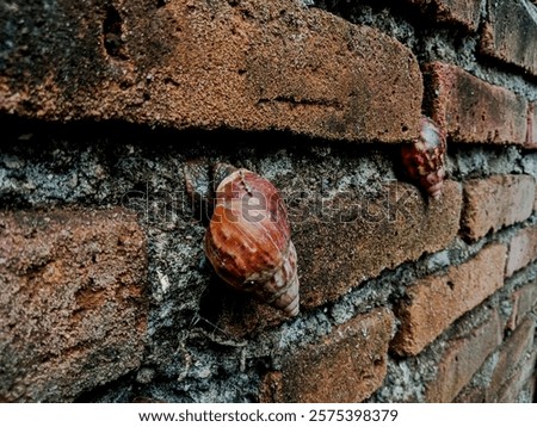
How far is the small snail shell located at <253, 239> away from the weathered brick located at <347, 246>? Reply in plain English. The vector from the small snail shell located at <253, 239> to the weathered brick located at <347, 246> has a length of 9.6 centimeters.
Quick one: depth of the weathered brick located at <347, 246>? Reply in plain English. Relative to the camera, the weathered brick located at <347, 246> sits at a depth of 40.1 centimeters.
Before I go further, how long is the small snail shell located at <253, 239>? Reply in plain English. The physical length of the small snail shell located at <253, 239> comes to roughly 6.5 centimeters.
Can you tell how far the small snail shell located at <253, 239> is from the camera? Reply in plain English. In camera coordinates, the small snail shell located at <253, 239> has a depth of 31.7 centimeters.
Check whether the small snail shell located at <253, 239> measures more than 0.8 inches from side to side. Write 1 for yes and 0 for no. 1
